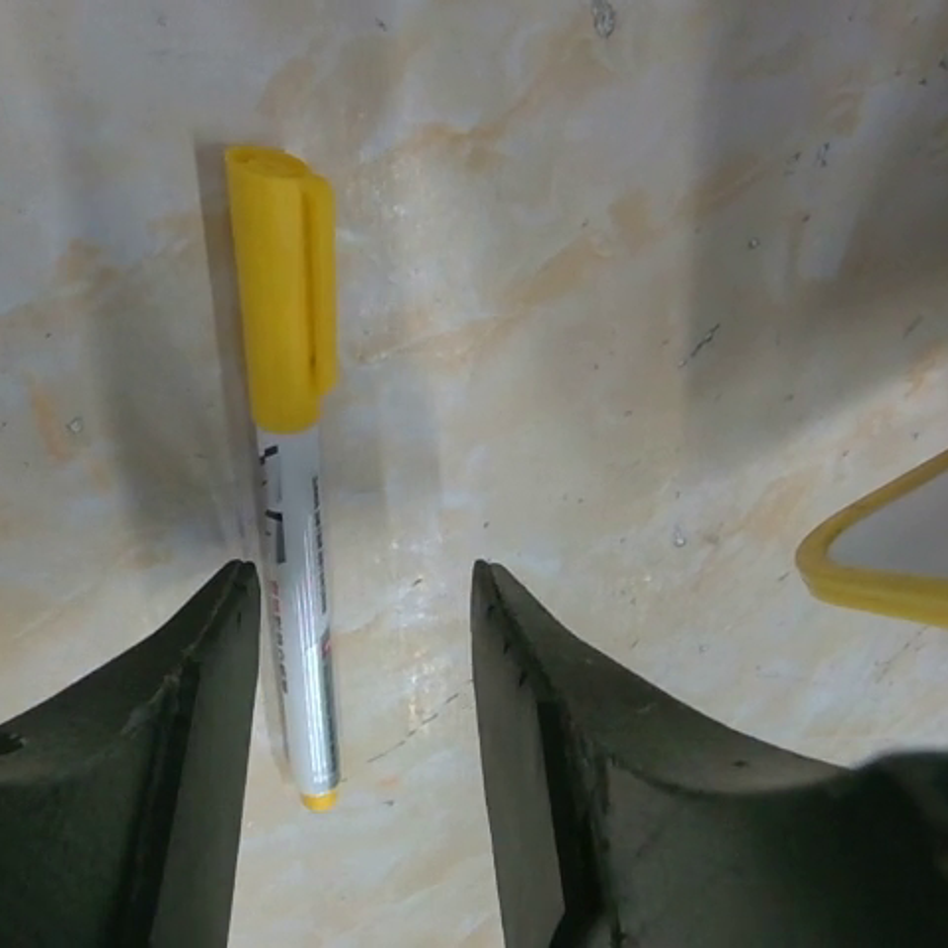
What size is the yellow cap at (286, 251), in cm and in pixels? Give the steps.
Physical size ≈ 4.3 cm
Edge pixels: (276, 150), (304, 429)
Size in pixels = √((304 - 276)² + (429 - 150)²) = 280 px
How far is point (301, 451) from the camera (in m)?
0.14
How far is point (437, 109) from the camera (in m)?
0.13
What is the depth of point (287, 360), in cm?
13.0
